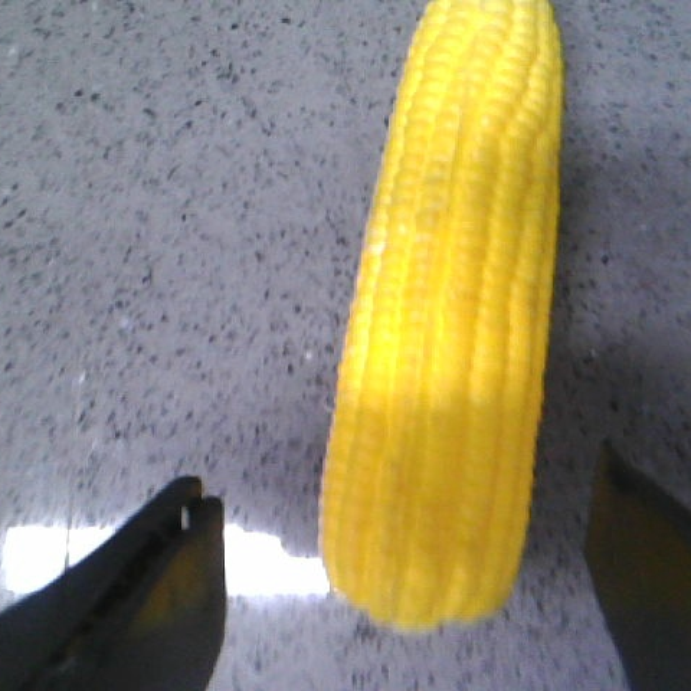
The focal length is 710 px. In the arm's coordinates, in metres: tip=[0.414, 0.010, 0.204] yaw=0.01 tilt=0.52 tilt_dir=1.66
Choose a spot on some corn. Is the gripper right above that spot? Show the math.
Corn: at (439, 395)
Where the gripper would land: (414, 501)
Offset right in the image: about 0.007 m
Offset up in the image: about 0.024 m
Image right, in the arm's axes = (cos(yaw), sin(yaw)) = (cos(0.01), sin(0.01)) = (1.000, 0.010)
Image up, in the arm's axes = (-sin(yaw), cos(yaw)) = (-0.010, 1.000)
Move = offset right * image right + offset up * image up = 0.007 * (1.000, 0.010) + 0.024 * (-0.010, 1.000) = (0.007, 0.024) m
New position = tip + move = (0.414, 0.010) + (0.007, 0.024) = (0.421, 0.034) m
Length of the move = sqrt(0.007^2 + 0.024^2) = 0.025 m
Lined up (within 0.02 m)? 0.025 >= 0.02, so no
